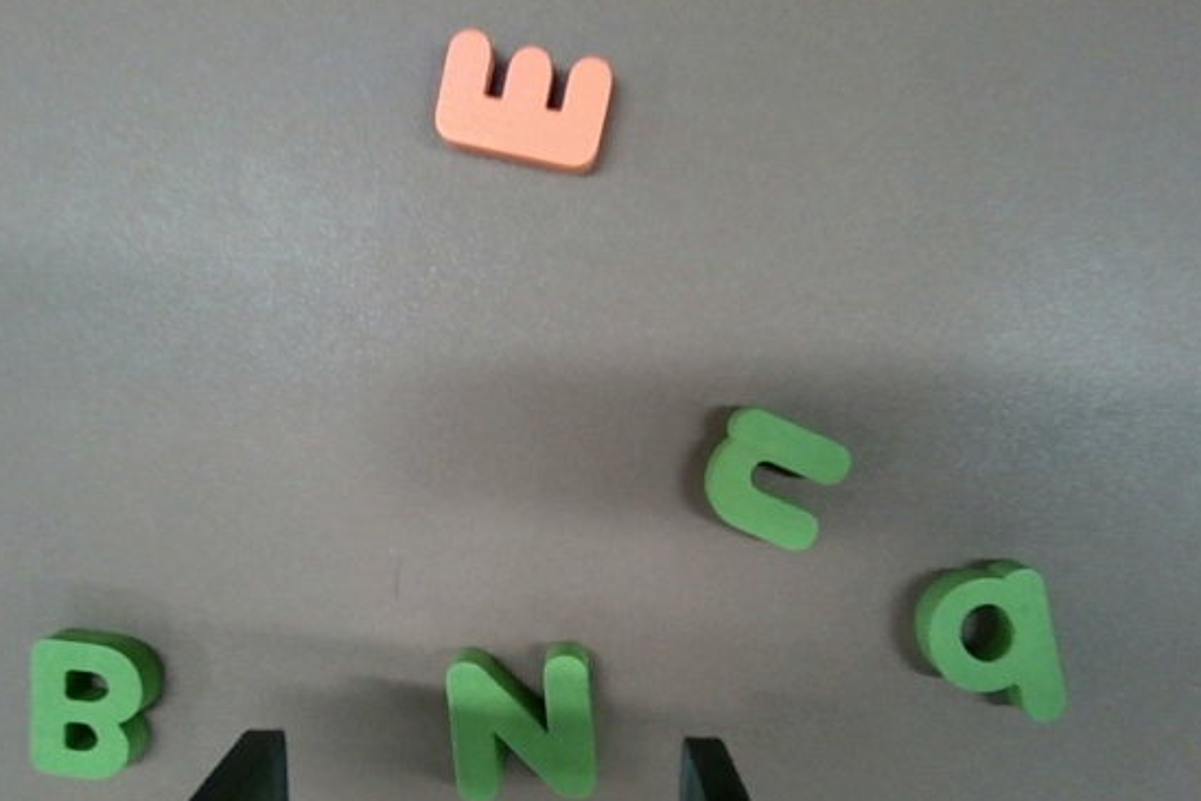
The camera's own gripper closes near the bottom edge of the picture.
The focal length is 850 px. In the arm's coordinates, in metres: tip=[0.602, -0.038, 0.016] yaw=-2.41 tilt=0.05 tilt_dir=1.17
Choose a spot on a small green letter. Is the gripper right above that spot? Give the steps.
Small green letter: pixel (99, 681)
Spot straight below the gripper: (490, 757)
Offset right in the image ≈ -0.089 m
Offset up in the image ≈ 0.014 m
Image right, in the arm's axes = (cos(yaw), sin(yaw)) = (cos(-2.41), sin(-2.41)) = (-0.744, -0.668)
Image up, in the arm's axes = (-sin(yaw), cos(yaw)) = (0.668, -0.744)
Move = offset right × image right + offset up × image up = -0.089 × (-0.744, -0.668) + 0.014 × (0.668, -0.744) = (0.076, 0.049) m
Goal = tip + move = (0.602, -0.038) + (0.076, 0.049) = (0.678, 0.011) m
Length of the move = √(0.076² + 0.049²) = 0.090 m
Lined up (within 0.02 m)? 0.090 ≥ 0.02, so no
